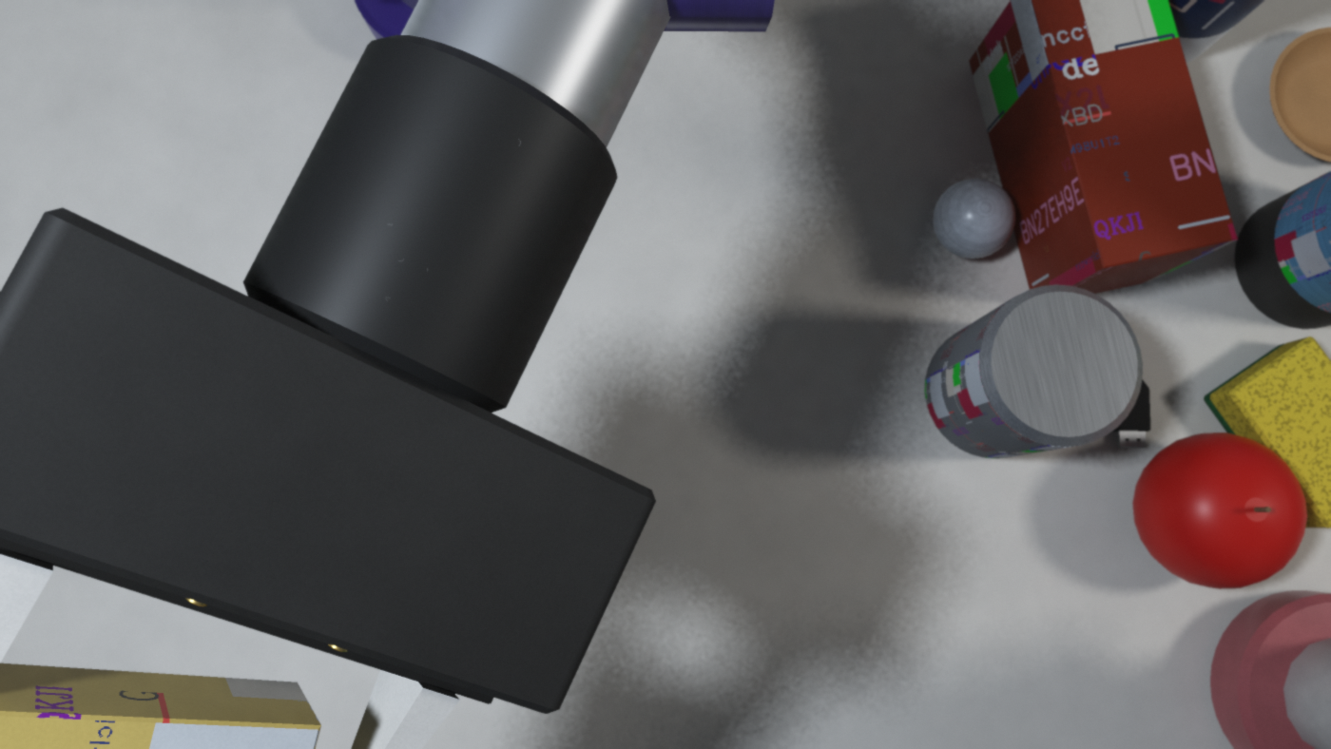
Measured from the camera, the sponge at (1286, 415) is 56.4 cm away.
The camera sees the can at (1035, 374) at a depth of 48.5 cm.
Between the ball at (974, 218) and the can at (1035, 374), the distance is 11.4 cm.
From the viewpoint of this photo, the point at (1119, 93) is 51.8 cm away.
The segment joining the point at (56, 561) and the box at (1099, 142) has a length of 46.5 cm.
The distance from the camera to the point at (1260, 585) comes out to 58.3 cm.
